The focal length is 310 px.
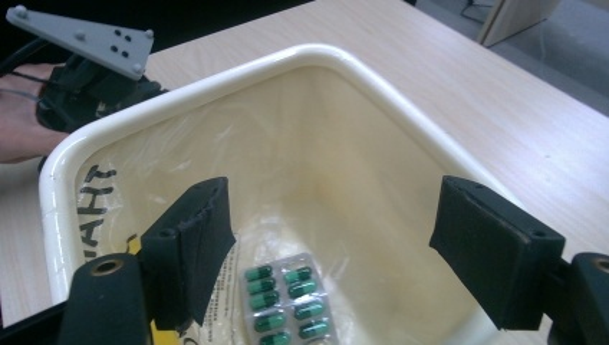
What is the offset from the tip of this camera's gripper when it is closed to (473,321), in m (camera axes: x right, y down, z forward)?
(0.062, 0.054, 0.017)

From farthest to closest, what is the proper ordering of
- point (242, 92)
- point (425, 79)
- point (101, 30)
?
point (425, 79) → point (101, 30) → point (242, 92)

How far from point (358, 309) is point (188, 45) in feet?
1.286

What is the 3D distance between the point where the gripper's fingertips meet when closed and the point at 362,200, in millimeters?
115

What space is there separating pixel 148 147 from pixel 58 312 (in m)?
0.115

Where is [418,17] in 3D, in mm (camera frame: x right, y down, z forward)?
(174, -234, 467)

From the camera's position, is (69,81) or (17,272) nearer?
(69,81)

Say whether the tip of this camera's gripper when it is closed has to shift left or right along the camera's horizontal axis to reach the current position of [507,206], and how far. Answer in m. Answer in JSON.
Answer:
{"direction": "right", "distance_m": 0.042}

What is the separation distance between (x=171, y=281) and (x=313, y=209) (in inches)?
8.27

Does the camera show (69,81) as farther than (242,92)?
Yes

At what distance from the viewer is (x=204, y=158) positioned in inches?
7.38

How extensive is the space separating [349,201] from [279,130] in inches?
3.02

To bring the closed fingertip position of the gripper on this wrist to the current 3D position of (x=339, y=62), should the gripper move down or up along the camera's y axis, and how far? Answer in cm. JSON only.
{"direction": "up", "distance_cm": 6.9}

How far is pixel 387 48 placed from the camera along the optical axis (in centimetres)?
42.6

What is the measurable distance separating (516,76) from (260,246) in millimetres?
383

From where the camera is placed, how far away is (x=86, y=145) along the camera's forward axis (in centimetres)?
13.8

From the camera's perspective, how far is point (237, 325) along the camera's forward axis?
0.745ft

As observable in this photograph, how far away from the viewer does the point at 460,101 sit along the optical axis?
369 millimetres

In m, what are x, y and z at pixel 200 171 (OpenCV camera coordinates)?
(-0.063, -0.001, 0.192)

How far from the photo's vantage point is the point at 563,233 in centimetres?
27.4

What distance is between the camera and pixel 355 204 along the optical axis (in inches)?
9.15

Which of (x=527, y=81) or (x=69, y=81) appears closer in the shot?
(x=69, y=81)

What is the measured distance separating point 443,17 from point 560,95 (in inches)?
61.19

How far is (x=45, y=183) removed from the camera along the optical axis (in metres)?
0.128

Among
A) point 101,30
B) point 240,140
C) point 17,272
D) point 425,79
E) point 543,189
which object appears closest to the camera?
point 240,140

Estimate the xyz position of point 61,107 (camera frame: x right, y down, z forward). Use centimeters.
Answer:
(-17.6, -4.8, 22.5)

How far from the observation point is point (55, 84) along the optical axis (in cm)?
22.1
